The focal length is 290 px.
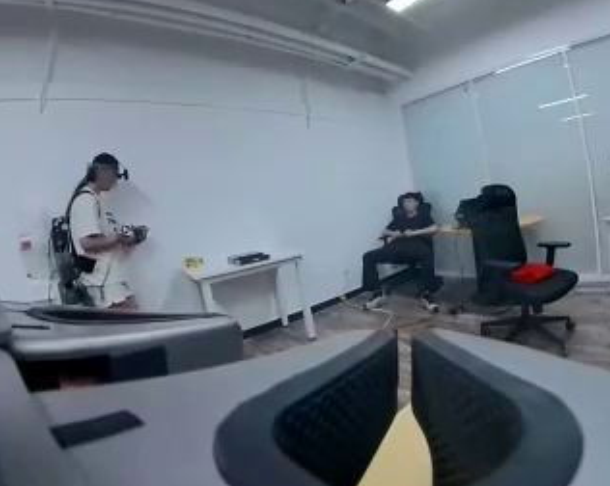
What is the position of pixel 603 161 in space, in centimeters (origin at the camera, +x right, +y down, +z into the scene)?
(240.4, -59.6, 150.8)

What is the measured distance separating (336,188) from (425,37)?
215.3cm

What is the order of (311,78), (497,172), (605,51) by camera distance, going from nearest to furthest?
1. (605,51)
2. (497,172)
3. (311,78)

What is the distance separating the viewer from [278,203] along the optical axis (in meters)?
2.770

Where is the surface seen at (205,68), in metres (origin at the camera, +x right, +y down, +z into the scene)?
(-0.946, -1.441, 2.336)

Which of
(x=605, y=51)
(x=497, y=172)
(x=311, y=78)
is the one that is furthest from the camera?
(x=311, y=78)

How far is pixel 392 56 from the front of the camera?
122.71 inches

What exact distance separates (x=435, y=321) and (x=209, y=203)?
203.5cm

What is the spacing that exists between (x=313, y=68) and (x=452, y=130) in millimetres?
1701

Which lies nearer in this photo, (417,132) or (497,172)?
(497,172)

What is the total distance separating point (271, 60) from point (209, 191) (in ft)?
4.621

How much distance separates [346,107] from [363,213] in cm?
123.9

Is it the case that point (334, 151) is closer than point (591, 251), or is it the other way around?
point (591, 251)

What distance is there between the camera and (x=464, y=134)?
262.8 centimetres

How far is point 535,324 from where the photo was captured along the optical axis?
137.0 centimetres

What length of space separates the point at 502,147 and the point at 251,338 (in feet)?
9.664

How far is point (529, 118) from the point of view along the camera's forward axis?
1979 millimetres

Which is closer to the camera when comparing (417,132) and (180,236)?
(180,236)

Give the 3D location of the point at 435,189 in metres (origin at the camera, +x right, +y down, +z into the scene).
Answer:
(1.490, -0.597, 3.117)

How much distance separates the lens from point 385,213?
3369mm

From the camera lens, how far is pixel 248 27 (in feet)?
6.733

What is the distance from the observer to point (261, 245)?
2.709m

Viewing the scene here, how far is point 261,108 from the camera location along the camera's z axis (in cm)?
261.7
